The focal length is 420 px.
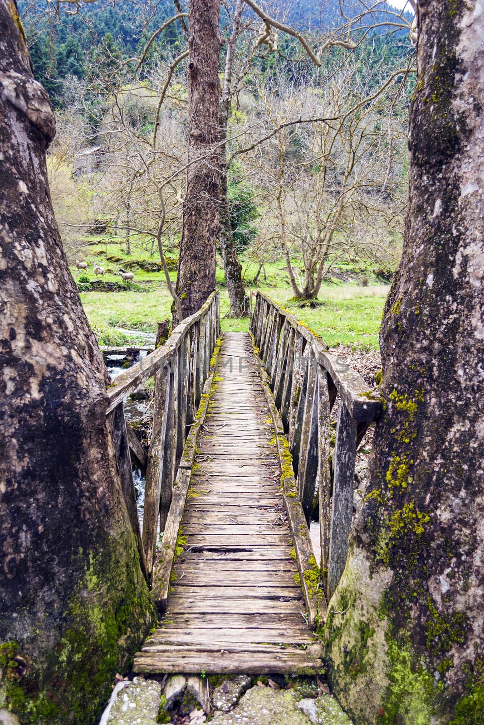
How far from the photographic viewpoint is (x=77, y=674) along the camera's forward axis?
1597mm

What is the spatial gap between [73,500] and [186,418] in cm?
312

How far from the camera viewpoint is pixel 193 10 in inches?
273

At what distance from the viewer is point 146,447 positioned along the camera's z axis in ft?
20.1

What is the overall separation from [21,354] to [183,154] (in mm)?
7775

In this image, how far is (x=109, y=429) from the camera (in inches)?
74.0

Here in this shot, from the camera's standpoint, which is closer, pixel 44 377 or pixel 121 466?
pixel 44 377

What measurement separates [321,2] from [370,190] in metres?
11.3

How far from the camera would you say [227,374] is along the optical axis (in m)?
7.71

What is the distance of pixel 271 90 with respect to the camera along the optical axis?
1528 centimetres

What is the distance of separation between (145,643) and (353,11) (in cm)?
912

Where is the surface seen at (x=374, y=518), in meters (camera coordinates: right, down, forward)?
(0.53, 0.62, 1.65)

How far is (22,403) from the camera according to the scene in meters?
1.51

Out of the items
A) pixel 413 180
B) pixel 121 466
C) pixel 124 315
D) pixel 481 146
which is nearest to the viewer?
pixel 481 146

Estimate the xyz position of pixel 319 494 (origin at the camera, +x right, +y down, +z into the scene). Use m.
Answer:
(0.48, 0.82, 2.56)

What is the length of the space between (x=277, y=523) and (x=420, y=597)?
1959mm

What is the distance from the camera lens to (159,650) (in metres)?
1.97

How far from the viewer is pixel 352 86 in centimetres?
1391

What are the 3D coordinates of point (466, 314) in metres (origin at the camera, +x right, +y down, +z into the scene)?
(0.75, -0.16, 1.39)

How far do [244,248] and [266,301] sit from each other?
403 inches

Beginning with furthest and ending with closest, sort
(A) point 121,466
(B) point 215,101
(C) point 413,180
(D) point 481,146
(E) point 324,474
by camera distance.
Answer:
(B) point 215,101, (E) point 324,474, (A) point 121,466, (C) point 413,180, (D) point 481,146

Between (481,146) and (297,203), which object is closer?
(481,146)
